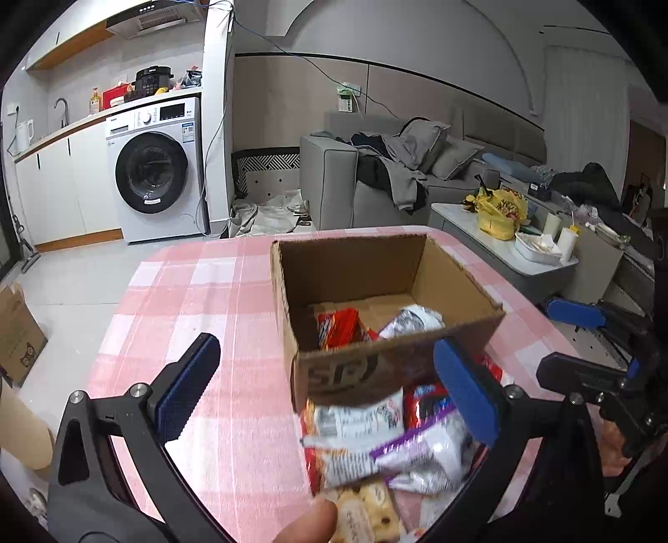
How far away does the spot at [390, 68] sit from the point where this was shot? approx. 230.4 cm
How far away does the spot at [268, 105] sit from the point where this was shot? approx. 227.2 cm
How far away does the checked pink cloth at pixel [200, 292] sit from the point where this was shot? approx. 46.7 cm
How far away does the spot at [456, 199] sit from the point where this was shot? approx. 223.4 cm
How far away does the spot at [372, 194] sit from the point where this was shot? approx. 208.6 cm
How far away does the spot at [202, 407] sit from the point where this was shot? approx. 28.2 cm
